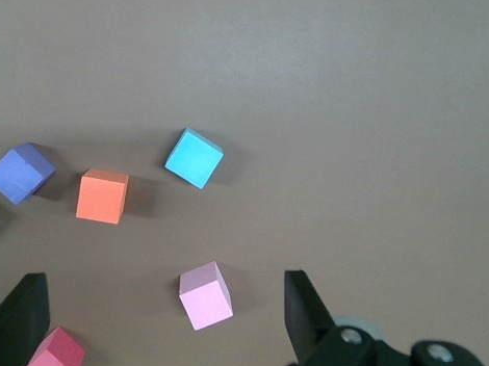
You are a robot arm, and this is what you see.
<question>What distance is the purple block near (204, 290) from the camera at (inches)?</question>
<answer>22.6 in</answer>
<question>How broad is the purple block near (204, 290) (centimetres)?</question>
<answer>6.6 cm</answer>
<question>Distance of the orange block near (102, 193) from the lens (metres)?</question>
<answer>0.556 m</answer>
